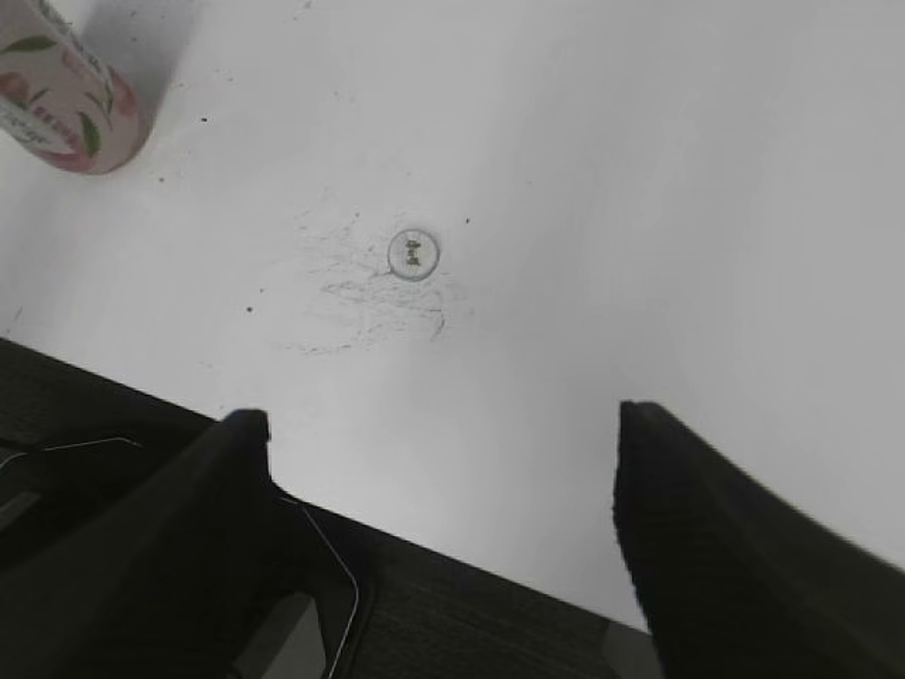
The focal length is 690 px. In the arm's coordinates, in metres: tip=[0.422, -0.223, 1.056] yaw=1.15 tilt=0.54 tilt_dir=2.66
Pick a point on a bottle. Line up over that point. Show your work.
Bottle: pixel (67, 106)
Where the gripper would land: (424, 412)
Offset right in the image ~ -0.169 m
Offset up in the image ~ 0.147 m
Image right, in the arm's axes = (cos(yaw), sin(yaw)) = (cos(1.15), sin(1.15)) = (0.408, 0.913)
Image up, in the arm's axes = (-sin(yaw), cos(yaw)) = (-0.913, 0.408)
Move = offset right * image right + offset up * image up = -0.169 * (0.408, 0.913) + 0.147 * (-0.913, 0.408) = (-0.203, -0.094) m
Target = tip + move = (0.422, -0.223) + (-0.203, -0.094) = (0.219, -0.317) m
Distance to move = sqrt((-0.203)**2 + (-0.094)**2) = 0.224 m
Lined up before moving (within 0.02 m)? 0.224 >= 0.02, so no
